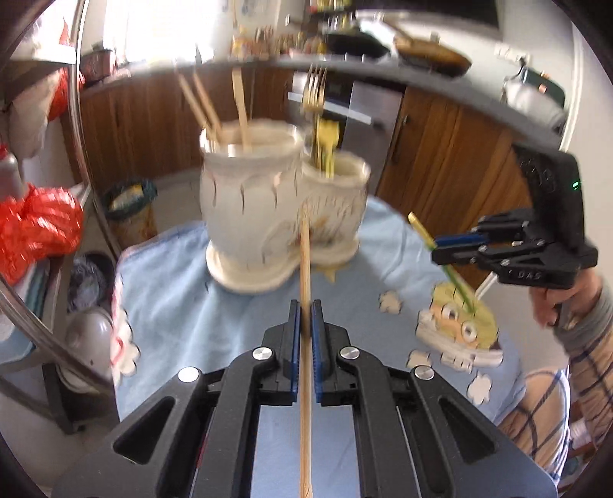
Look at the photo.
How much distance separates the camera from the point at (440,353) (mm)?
Relative to the camera, the point at (440,353) sits at a depth of 208 millimeters.
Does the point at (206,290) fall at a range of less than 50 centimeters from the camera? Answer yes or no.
yes
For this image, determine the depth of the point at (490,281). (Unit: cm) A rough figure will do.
The estimated depth of the point at (490,281) from the camera is 38 centimeters.
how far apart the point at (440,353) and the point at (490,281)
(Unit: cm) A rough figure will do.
From the point at (440,353) to the point at (490,281) it is 30 centimeters.
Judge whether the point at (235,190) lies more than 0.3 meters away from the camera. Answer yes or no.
no
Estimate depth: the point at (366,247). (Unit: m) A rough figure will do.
The distance between the lens and the point at (366,247) is 0.32 meters.
